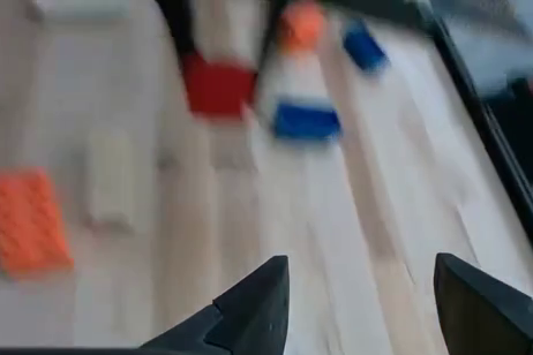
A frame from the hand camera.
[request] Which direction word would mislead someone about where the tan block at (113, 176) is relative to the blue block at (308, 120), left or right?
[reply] Right.
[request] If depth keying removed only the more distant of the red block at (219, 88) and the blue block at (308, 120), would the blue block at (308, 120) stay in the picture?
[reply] No.
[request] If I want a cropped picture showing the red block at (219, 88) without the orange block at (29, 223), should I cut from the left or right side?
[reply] Left.
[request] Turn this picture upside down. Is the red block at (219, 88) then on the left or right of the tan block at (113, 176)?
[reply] Left.
